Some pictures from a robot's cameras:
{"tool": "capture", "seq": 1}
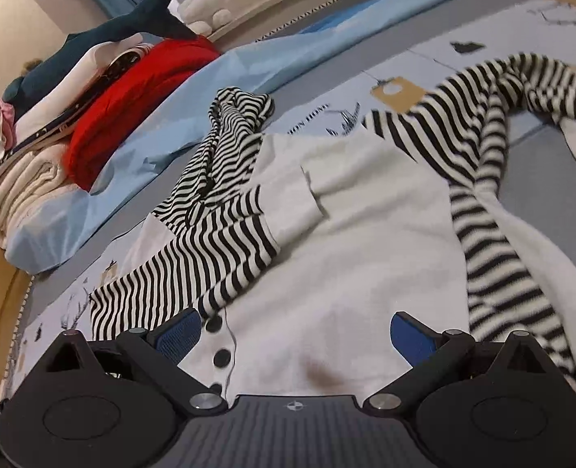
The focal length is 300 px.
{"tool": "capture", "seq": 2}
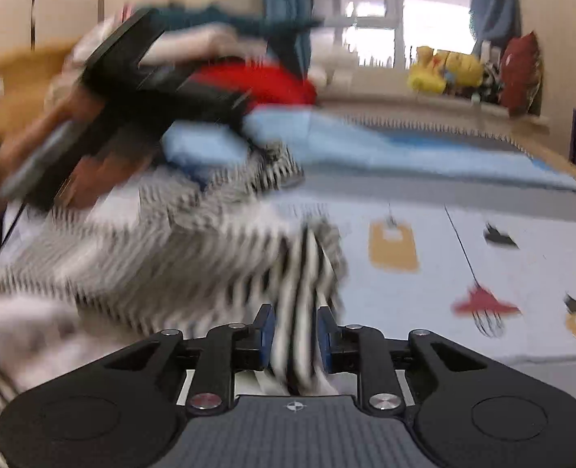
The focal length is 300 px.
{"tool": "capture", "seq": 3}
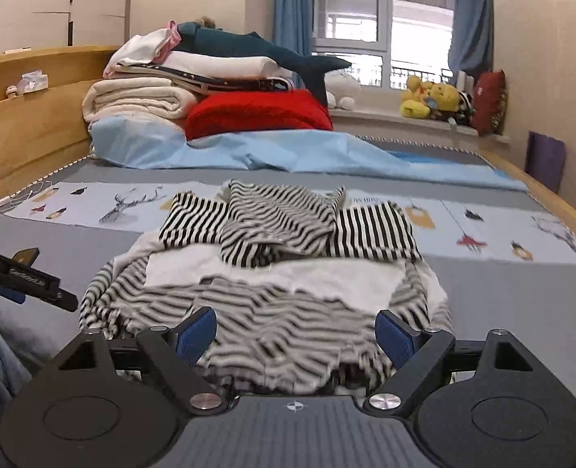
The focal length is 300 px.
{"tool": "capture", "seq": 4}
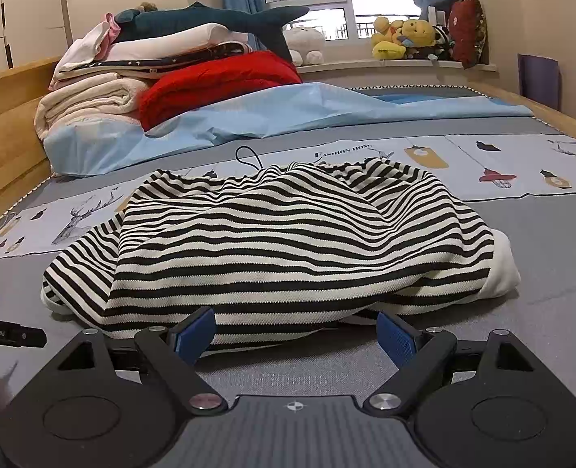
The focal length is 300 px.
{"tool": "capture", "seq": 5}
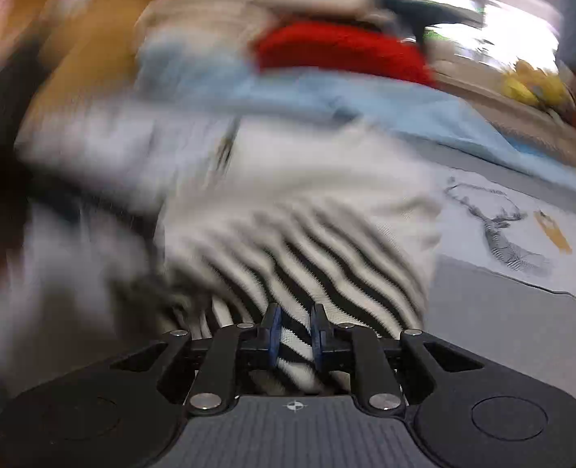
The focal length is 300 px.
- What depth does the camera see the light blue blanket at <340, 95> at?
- 73.2 cm
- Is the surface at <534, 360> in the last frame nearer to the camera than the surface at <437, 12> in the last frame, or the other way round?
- the surface at <534, 360> in the last frame
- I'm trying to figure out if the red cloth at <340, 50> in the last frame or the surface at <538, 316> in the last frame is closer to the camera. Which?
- the surface at <538, 316> in the last frame
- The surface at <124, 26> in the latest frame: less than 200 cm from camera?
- yes
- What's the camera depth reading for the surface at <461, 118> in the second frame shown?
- 100.8 cm
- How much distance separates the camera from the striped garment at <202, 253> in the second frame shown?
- 31.2 cm
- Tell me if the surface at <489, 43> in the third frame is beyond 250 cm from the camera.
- no
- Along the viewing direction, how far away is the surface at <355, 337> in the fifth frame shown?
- 8.8 cm
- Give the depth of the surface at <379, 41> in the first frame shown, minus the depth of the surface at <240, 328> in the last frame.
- 42.5 cm
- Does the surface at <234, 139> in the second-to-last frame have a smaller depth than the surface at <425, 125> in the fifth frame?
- no
